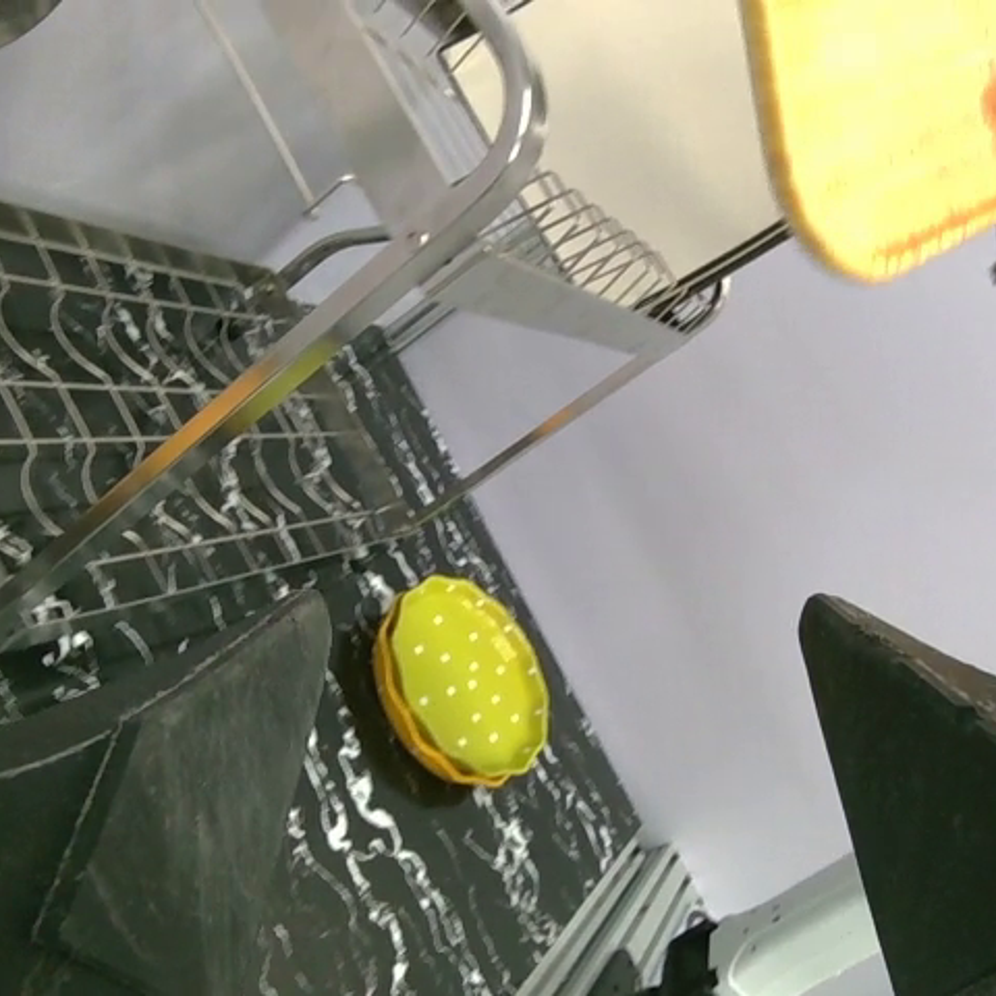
Looking at the image, is the woven plate at <901, 146> situated on the gripper's left or right?
right
Give me the range from the camera to the woven plate at <901, 146>.
315 mm
